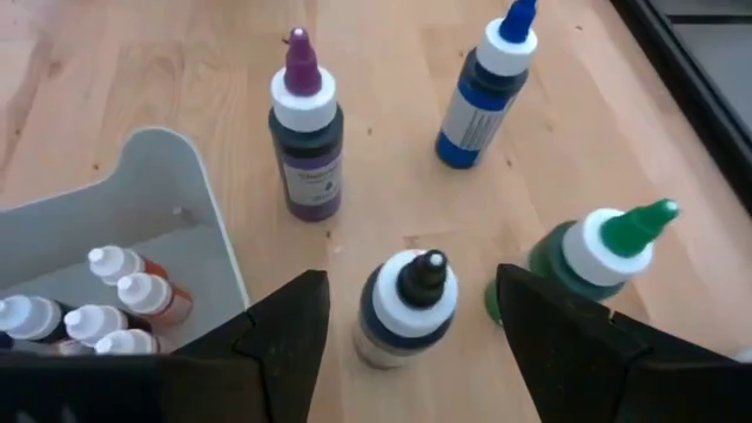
Question: With respect to the bin at pixel (165, 188), is the black-capped bottle on the right or the left as seen in the photo?
Answer: Right

Question: So to get the black-capped bottle to the bin at pixel (165, 188), are we moving it closer to the camera or farther from the camera?
Answer: Farther

Question: Image-space vertical direction needed to move the bin at pixel (165, 188) onto the black-capped bottle: up or down?
Answer: Down

